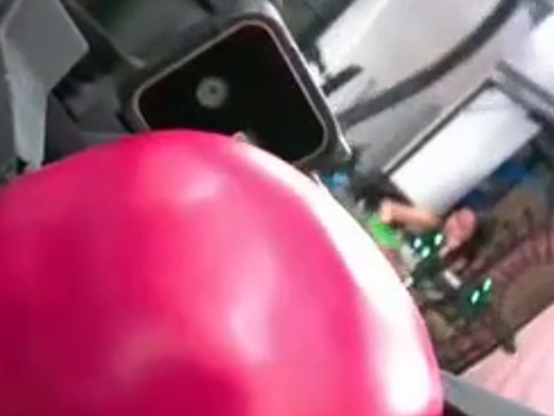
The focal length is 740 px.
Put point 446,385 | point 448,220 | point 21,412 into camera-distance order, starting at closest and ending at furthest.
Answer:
point 21,412, point 446,385, point 448,220

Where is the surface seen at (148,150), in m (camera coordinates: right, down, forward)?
(-0.015, -0.007, 0.083)

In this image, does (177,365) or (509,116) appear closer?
(177,365)

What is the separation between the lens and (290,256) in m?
0.078

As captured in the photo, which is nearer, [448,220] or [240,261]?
[240,261]

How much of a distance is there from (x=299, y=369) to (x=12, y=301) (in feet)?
0.097

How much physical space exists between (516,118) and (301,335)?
458.1 cm

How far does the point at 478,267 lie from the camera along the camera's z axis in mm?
3820

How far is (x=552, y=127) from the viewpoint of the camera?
4511 millimetres

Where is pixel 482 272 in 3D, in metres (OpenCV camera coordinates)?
(0.946, 0.317, 3.825)

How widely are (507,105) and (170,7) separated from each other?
175.05 inches

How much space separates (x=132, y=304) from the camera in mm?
71

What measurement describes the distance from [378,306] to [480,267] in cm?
386.5

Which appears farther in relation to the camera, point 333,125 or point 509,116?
point 509,116

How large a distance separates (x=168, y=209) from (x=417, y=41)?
5130mm

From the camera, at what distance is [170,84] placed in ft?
0.670

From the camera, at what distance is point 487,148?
14.656ft

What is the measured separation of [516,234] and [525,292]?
35.1 centimetres

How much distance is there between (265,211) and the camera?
3.16 inches

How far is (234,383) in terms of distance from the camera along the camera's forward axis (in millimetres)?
70

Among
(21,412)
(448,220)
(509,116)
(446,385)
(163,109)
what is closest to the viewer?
(21,412)

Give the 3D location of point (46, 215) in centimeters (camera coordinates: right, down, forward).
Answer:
(-2.5, 0.1, 7.7)

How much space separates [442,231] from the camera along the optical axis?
3.801m
